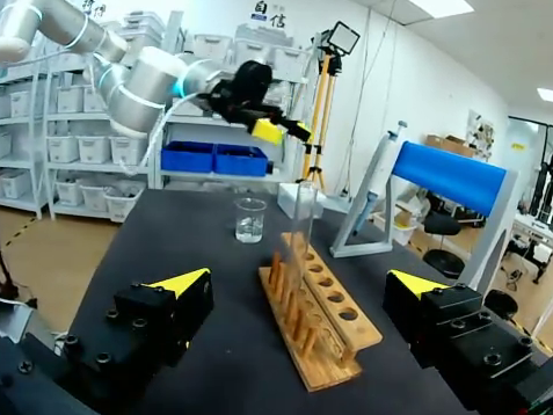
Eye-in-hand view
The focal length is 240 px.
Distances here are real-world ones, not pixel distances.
Question: dist point column 238, row 48 to point column 295, row 19? Round it.
Answer: 3 ft.

Question: How much distance separates the camera from point column 295, row 19? Round it.
Answer: 7 ft.

Question: I want to know how far point column 384, row 90 is from point column 254, row 96. Round it.
Answer: 9 ft.

